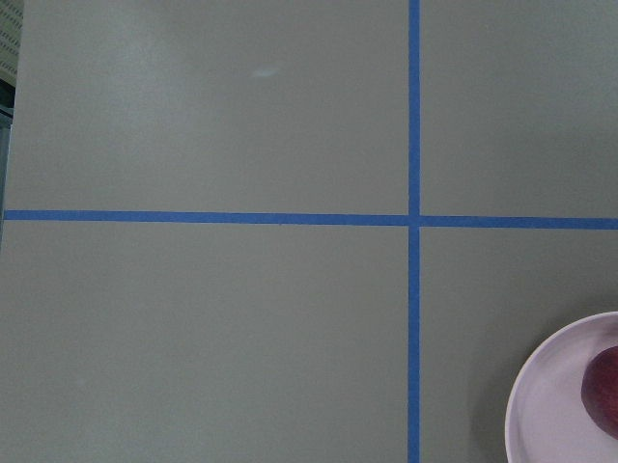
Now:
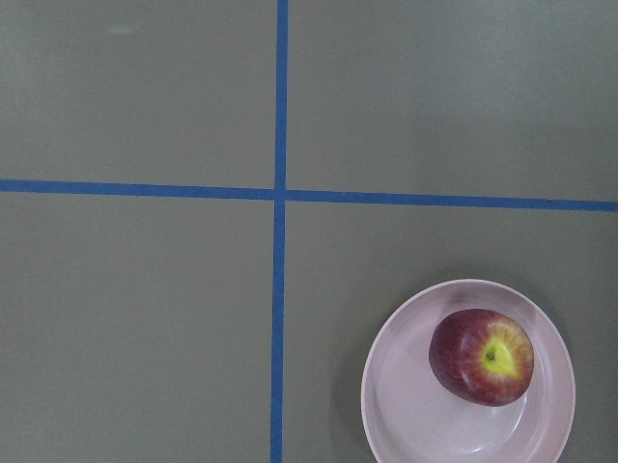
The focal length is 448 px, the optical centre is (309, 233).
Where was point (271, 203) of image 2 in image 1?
[406, 229]
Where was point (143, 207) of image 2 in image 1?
[285, 235]
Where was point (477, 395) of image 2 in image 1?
out of view
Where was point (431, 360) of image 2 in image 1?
[584, 397]
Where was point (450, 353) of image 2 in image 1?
[609, 393]
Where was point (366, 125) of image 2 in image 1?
[504, 147]
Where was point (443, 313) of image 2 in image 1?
[597, 346]
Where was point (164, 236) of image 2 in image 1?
[304, 262]
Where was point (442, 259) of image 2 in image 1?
[595, 287]
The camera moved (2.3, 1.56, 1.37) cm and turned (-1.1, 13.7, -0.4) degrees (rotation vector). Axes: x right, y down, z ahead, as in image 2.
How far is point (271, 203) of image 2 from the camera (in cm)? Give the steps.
Match in image 1: (406, 229)
Lens distortion: small
With the camera's turn undone = (406, 229) rotated by (1.1, -13.7, 0.4) degrees = (297, 221)
Parallax in x = 297 − 271 = 26 px
Pixels from centre = 297 − 309 = -12 px
Depth = (focal length × move right − pixels from centre × move ahead) / parallax = (448 × 2.3 − (-12) × 1.37) / 26 = (1030.4 − (-16.44)) / 26 = 1046.84 / 26 = 40.3 cm
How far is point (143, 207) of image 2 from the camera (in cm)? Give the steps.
Match in image 1: (285, 235)
Lens distortion: small
With the camera's turn undone = (285, 235) rotated by (1.1, -13.7, 0.4) degrees = (174, 226)
Parallax in x = 174 − 143 = 31 px
Pixels from centre = 174 − 309 = -135 px
Depth = (focal length × move right − pixels from centre × move ahead) / parallax = (448 × 2.3 − (-135) × 1.37) / 31 = (1030.4 − (-184.95)) / 31 = 1215.35 / 31 = 39.2 cm
